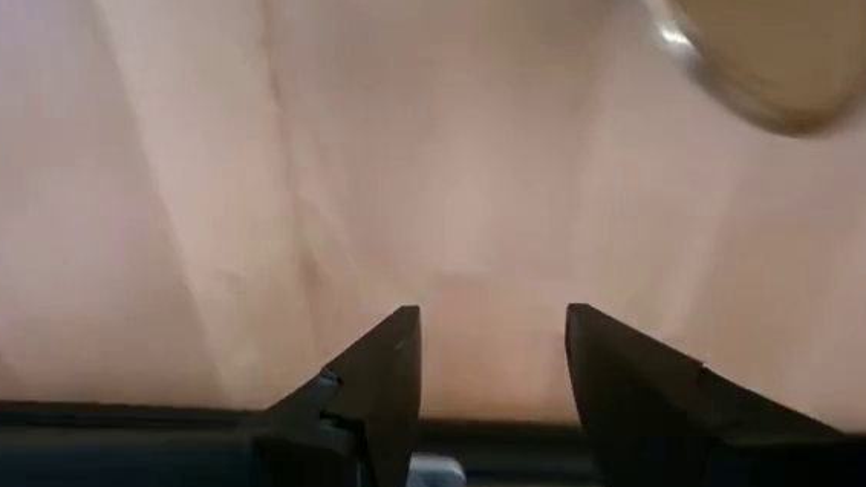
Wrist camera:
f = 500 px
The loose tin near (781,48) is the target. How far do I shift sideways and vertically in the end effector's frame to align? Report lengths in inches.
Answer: Right: 3.2 inches and up: 2.3 inches.
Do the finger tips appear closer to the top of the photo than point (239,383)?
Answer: Yes.
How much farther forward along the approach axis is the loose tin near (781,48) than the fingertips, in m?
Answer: Approximately 0.047 meters.
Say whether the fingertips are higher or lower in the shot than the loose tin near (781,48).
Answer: Lower.
